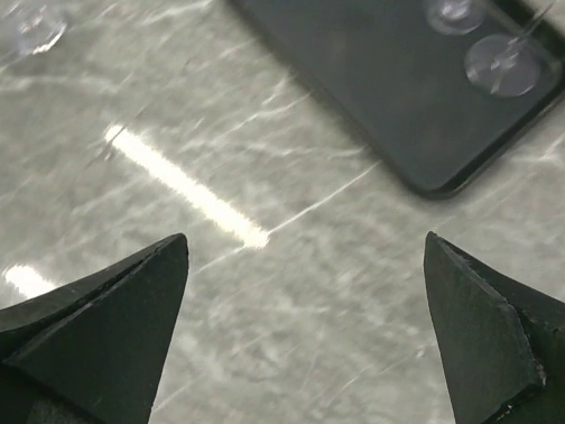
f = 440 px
Need to know the nearer one: the spot at pixel (427, 418) or the spot at pixel (130, 146). Answer in a sentence. Answer: Of the two, the spot at pixel (427, 418) and the spot at pixel (130, 146), the one nearest the camera is the spot at pixel (427, 418).
depth from camera for the spot at pixel (112, 80)
I need it in m. Answer in a sentence. Answer: The estimated depth of the spot at pixel (112, 80) from the camera is 0.443 metres.
How far is the spot at pixel (376, 44) from me, looking through this camera in m? Answer in a sentence. Answer: The camera depth at the spot at pixel (376, 44) is 0.442 metres.
What's the camera's distance to the spot at pixel (34, 14) in m? Answer in a sentence. Answer: Measured from the camera, the spot at pixel (34, 14) is 0.467 metres away.
